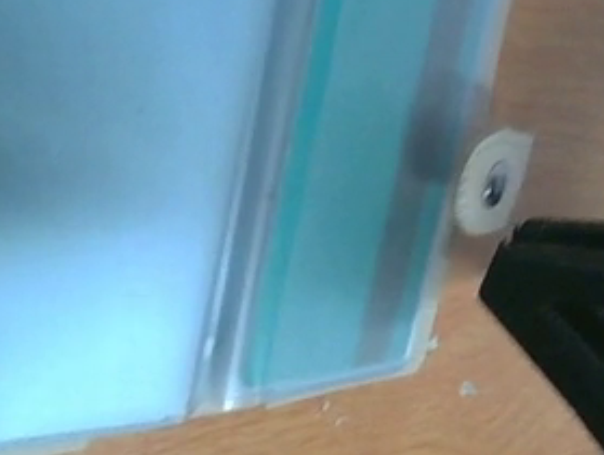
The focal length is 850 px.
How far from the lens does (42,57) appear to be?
11.2 cm

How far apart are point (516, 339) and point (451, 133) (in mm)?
48

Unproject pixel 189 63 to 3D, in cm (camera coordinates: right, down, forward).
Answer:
(-1.7, -2.5, 12.9)

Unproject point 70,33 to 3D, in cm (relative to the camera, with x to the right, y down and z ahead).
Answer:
(-3.1, -2.6, 11.4)

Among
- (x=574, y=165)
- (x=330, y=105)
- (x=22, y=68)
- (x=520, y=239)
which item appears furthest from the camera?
(x=574, y=165)

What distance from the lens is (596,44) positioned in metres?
0.24

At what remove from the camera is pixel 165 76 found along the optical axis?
12.7cm

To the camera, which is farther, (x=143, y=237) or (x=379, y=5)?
(x=379, y=5)

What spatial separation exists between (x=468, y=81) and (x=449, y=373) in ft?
0.28

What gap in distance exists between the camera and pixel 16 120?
0.365ft

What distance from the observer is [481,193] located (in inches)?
6.88

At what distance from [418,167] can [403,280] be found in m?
0.03

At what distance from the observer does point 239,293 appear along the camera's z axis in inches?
5.98

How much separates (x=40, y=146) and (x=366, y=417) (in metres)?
0.12

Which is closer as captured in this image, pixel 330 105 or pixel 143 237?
pixel 143 237

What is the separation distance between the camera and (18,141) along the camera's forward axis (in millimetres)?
112

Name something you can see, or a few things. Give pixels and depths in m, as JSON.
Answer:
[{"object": "card holder", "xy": [50, 131], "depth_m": 0.115}, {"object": "teal credit card", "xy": [343, 152], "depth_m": 0.163}]

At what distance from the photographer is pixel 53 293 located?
0.402 feet
